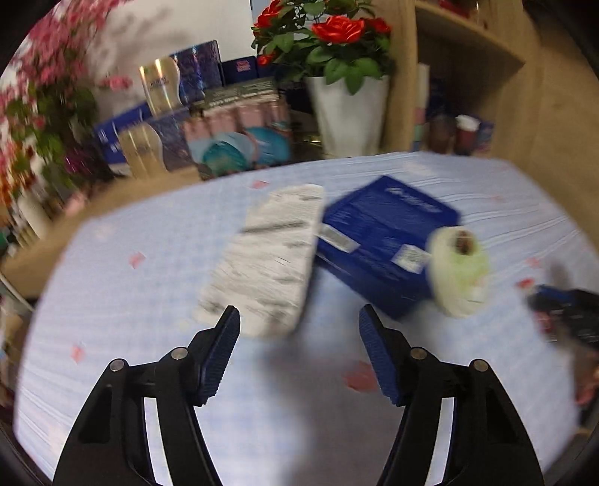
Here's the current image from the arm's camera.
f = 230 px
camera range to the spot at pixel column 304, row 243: 19 centimetres
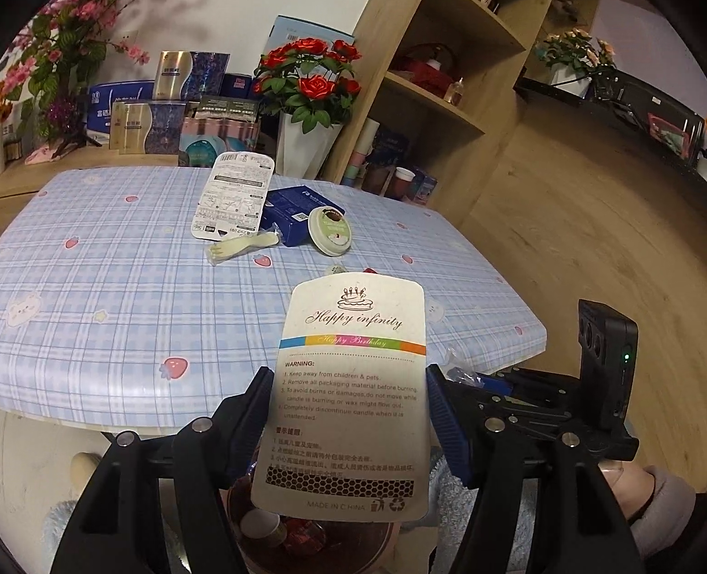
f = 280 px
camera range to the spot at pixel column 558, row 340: 66 centimetres
